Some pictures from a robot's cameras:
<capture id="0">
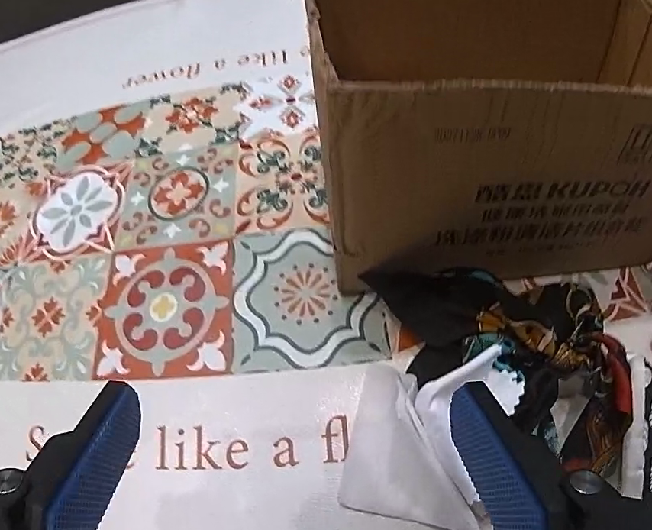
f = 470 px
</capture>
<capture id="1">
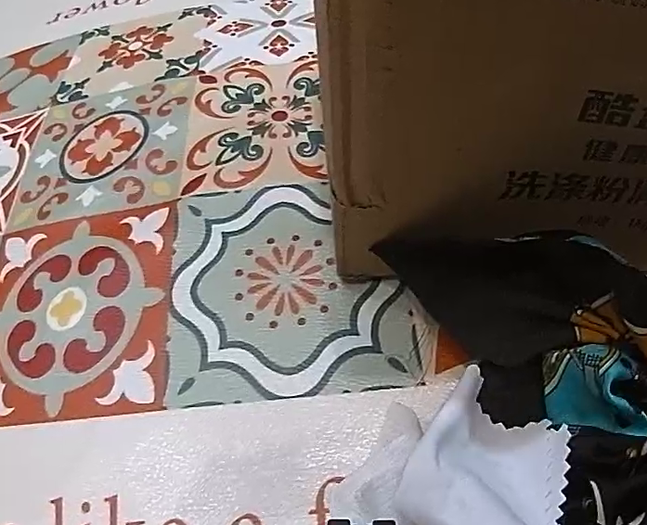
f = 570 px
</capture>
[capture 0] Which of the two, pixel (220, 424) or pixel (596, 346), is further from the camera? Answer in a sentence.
Of pixel (220, 424) and pixel (596, 346), the more remote from the camera is pixel (220, 424).
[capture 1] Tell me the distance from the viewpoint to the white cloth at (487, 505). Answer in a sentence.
Along the camera's viewing axis, the white cloth at (487, 505) is 5.1 in out.
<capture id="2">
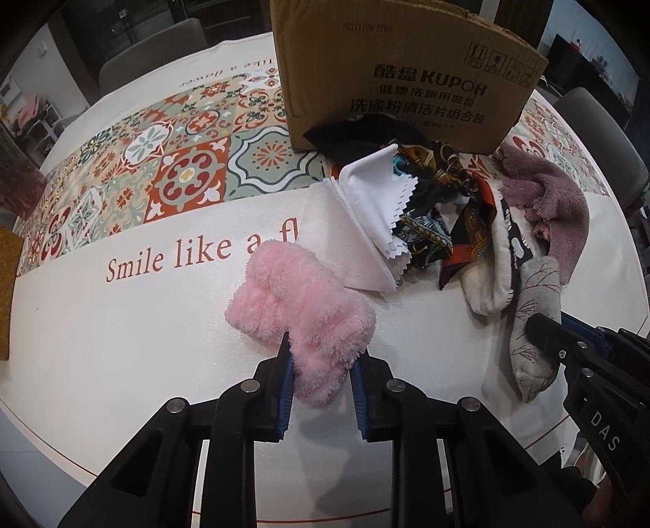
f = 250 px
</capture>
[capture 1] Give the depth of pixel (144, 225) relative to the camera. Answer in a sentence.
The depth of pixel (144, 225) is 9.7 in.
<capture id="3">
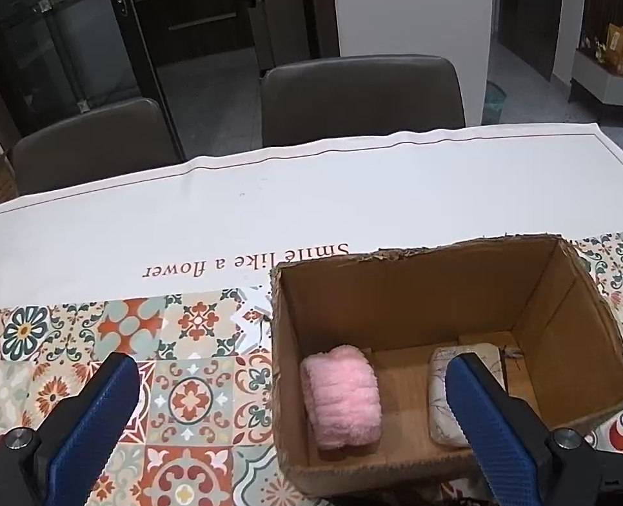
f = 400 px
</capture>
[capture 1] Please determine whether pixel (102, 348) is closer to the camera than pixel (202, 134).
Yes.
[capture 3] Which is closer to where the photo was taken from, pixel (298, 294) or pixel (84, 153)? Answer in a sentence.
Between pixel (298, 294) and pixel (84, 153), the one that comes first in depth is pixel (298, 294).
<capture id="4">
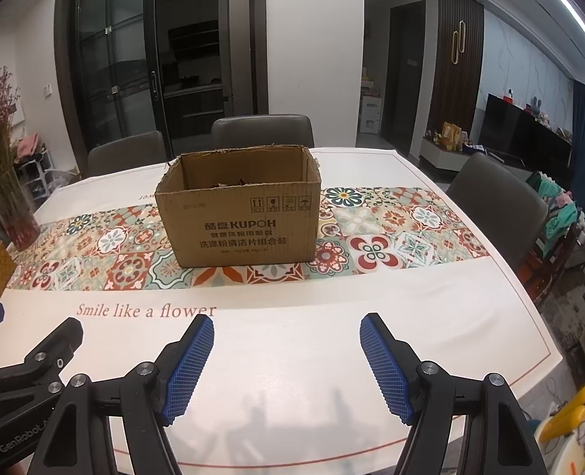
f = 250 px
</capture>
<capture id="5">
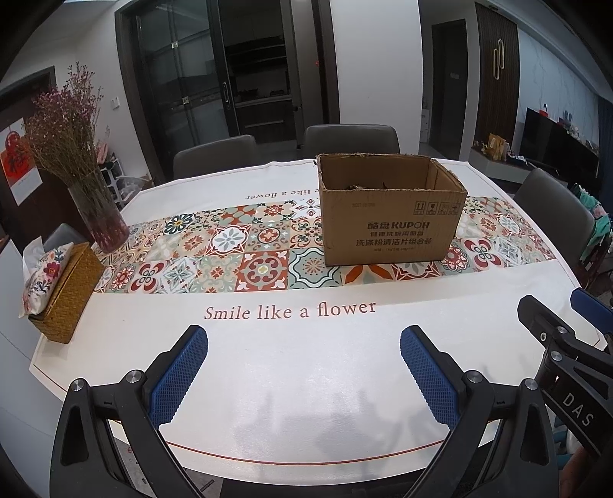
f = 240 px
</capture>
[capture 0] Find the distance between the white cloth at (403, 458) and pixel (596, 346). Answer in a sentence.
The actual distance between the white cloth at (403, 458) and pixel (596, 346) is close to 4.6 in.
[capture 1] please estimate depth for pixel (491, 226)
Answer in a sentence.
Pixel (491, 226) has a depth from the camera of 7.5 in.
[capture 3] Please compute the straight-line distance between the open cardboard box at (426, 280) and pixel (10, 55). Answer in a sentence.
The distance of the open cardboard box at (426, 280) from pixel (10, 55) is about 75.3 in.
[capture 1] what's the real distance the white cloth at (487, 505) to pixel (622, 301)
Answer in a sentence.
Taking depth into account, the white cloth at (487, 505) and pixel (622, 301) are 2.8 in apart.
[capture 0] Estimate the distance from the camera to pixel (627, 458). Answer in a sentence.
Judging by eye, pixel (627, 458) is 7.0 in from the camera.
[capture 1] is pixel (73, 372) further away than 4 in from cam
Yes.
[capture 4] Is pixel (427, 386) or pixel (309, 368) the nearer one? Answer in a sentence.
In the comparison between pixel (427, 386) and pixel (309, 368), the closer to the camera is pixel (427, 386).
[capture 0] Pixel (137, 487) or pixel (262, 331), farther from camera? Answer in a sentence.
Looking at pixel (137, 487) and pixel (262, 331), the one further back is pixel (262, 331).
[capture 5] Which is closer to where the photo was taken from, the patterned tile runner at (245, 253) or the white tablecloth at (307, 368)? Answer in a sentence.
Of the patterned tile runner at (245, 253) and the white tablecloth at (307, 368), the camera is closer to the white tablecloth.
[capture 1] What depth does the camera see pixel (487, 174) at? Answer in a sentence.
The depth of pixel (487, 174) is 6.6 in.
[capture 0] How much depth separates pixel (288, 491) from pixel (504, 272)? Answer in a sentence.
The additional distance from the camera to pixel (504, 272), beyond pixel (288, 491), is 1.9 in.
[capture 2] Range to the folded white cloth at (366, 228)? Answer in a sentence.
The folded white cloth at (366, 228) lies at roughly 5.4 in from the camera.
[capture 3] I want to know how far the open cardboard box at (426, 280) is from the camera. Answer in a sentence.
The open cardboard box at (426, 280) sits 12.1 in from the camera.
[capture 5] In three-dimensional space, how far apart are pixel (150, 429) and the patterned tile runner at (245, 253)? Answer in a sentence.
Taking depth into account, pixel (150, 429) and the patterned tile runner at (245, 253) are 17.3 in apart.
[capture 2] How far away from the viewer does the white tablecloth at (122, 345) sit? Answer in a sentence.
The camera is separated from the white tablecloth at (122, 345) by 6.4 in.
